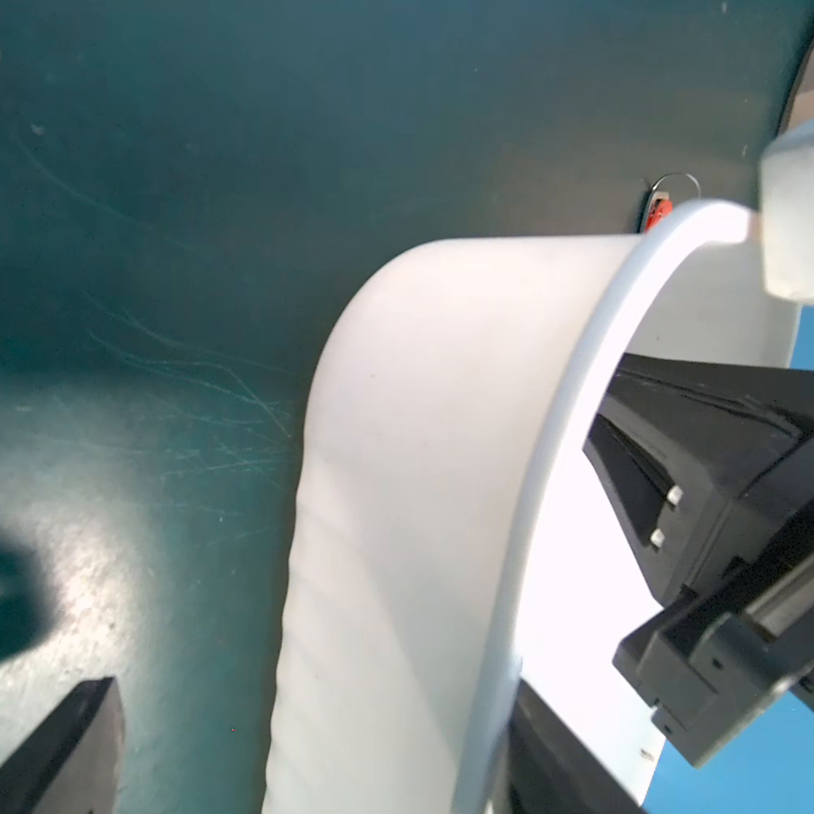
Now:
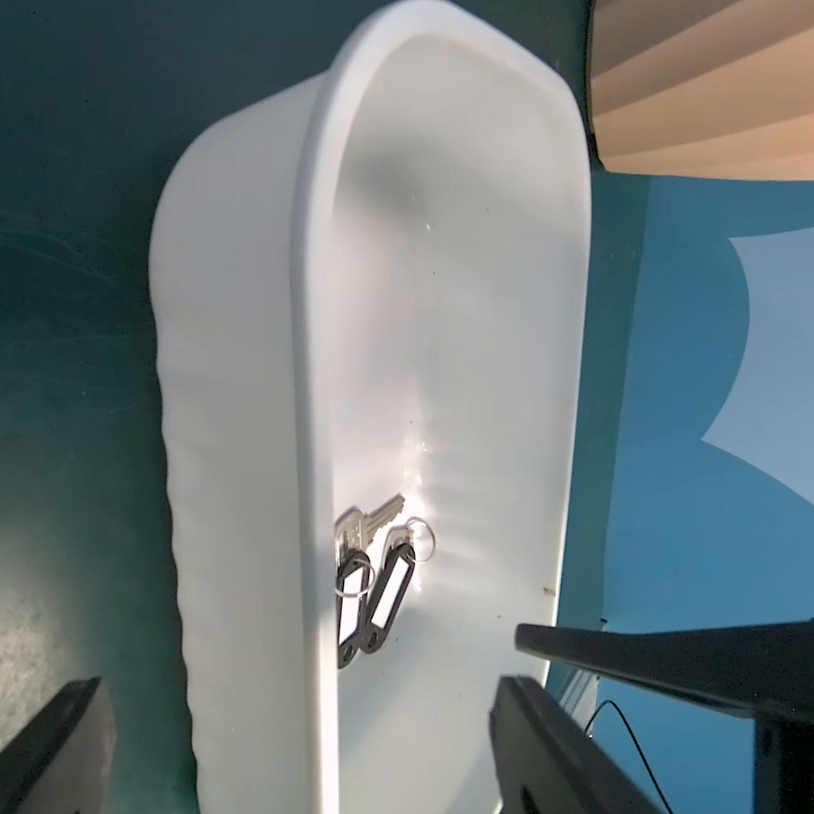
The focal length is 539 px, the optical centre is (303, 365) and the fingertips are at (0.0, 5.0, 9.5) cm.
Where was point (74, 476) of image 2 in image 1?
[196, 600]
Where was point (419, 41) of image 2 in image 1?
[696, 252]
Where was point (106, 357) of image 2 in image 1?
[249, 482]
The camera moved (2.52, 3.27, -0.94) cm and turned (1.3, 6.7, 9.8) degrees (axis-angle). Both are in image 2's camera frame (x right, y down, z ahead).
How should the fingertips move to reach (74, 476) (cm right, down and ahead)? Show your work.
Match in image 1: (196, 600)
Lens distortion: small
Without the rotation = (196, 600) rotated by (-1.3, -6.7, -9.8) degrees = (172, 642)
Shift in y = 642 - 476 = 166 px
Pixels from centre = 642 - 365 = 277 px
Depth = (focal length × move down - pixels from centre × move ahead) / shift = (539 × 3.27 - 277 × (-0.94)) / 166 = (1762.53 - (-260.38)) / 166 = 2022.91 / 166 = 12.2 cm
Right of the camera ≈ -5.2 cm
Down from the camera ≈ 2.3 cm
Offset = (right, down, depth) - fingertips = (-5.2, 2.3, 12.2) - (0.0, 5.0, 9.5) = (-5.2, -2.7, 2.7) cm
Between the fingers? no
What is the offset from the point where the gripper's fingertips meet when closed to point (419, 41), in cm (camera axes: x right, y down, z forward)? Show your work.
Match in image 1: (696, 252)
Lens distortion: small, but non-square pixels can throw off triangulation
Depth ≈ 10.3 cm
Right of the camera ≈ 2.2 cm
Down from the camera ≈ -5.8 cm
Offset = (right, down, depth) - fingertips = (2.2, -5.8, 10.3) - (0.0, 5.0, 9.5) = (2.2, -10.8, 0.8) cm
Between the fingers? no
